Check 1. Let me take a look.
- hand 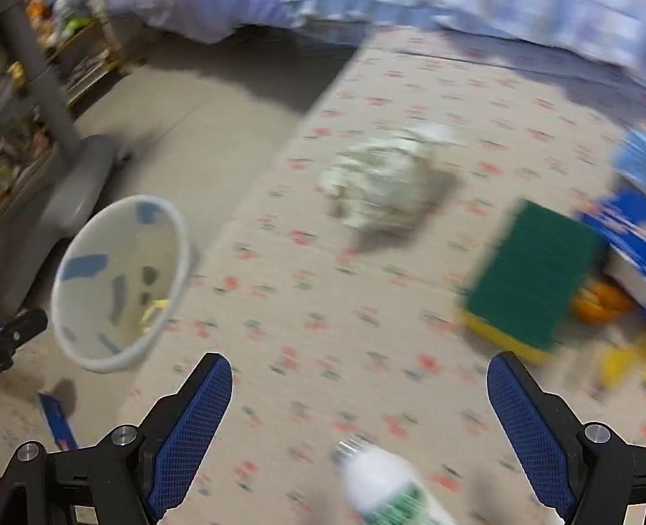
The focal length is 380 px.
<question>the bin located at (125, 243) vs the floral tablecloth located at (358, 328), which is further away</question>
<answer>the bin</answer>
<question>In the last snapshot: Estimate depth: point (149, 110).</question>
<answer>112 cm</answer>
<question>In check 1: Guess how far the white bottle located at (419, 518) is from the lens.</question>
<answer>14 cm</answer>
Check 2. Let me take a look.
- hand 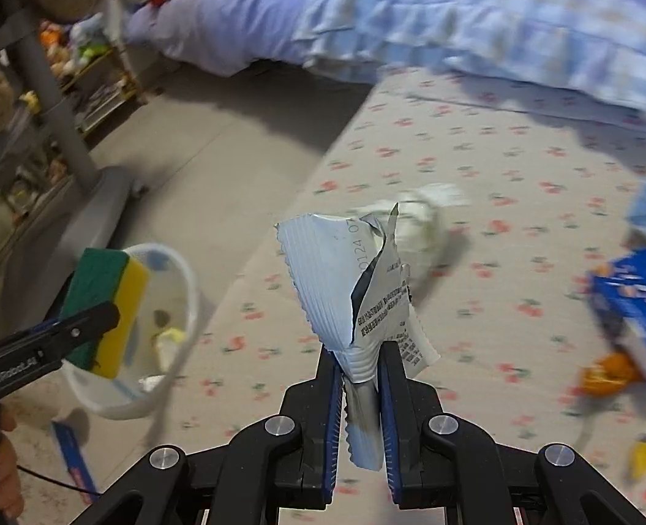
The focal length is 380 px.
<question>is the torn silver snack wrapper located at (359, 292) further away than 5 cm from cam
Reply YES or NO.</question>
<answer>YES</answer>
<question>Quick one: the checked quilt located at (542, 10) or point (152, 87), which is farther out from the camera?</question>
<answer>point (152, 87)</answer>
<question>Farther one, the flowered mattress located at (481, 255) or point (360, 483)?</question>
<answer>the flowered mattress located at (481, 255)</answer>
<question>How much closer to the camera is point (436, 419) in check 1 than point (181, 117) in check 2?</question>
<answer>105 cm</answer>
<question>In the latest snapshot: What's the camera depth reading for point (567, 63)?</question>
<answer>25 cm</answer>
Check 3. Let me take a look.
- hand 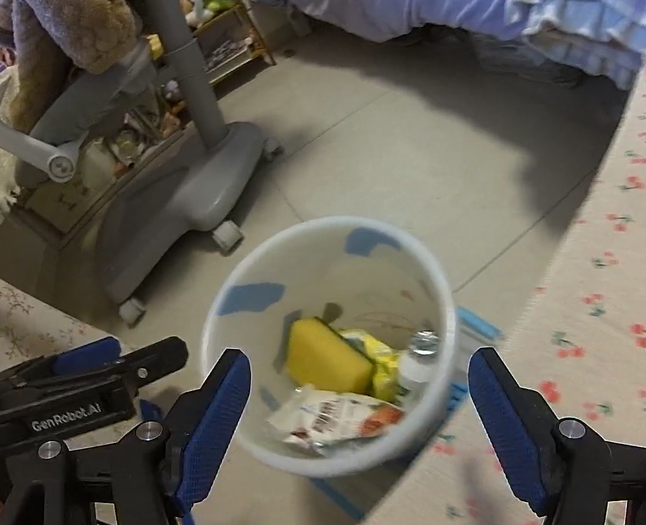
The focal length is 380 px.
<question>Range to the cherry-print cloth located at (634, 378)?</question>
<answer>14 cm</answer>
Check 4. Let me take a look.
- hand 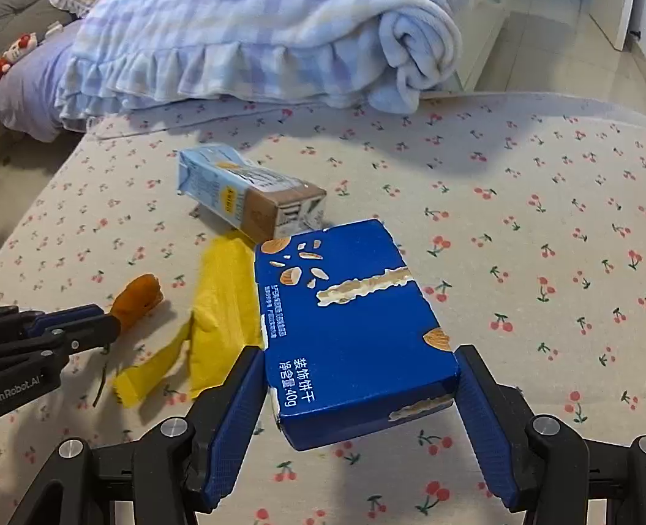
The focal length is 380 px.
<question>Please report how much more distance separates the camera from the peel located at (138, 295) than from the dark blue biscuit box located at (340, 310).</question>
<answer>10 cm</answer>
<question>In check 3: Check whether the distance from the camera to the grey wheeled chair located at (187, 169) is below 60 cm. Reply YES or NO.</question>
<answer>NO</answer>
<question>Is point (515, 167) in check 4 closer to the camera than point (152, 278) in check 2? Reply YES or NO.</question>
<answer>YES</answer>
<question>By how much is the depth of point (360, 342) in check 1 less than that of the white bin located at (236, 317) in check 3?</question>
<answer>7 cm</answer>
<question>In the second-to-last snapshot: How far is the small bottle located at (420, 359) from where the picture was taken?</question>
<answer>26 cm</answer>
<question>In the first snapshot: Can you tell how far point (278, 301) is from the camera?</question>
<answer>26 cm</answer>
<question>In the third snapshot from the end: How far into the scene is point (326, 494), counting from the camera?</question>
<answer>6 cm</answer>
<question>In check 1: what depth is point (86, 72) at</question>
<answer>125 cm</answer>
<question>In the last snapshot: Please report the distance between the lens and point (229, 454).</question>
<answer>8 cm</answer>
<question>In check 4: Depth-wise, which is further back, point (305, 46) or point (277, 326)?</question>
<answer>point (305, 46)</answer>
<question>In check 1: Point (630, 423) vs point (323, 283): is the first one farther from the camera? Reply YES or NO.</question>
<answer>NO</answer>
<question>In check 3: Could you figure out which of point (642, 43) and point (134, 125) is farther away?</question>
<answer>point (134, 125)</answer>
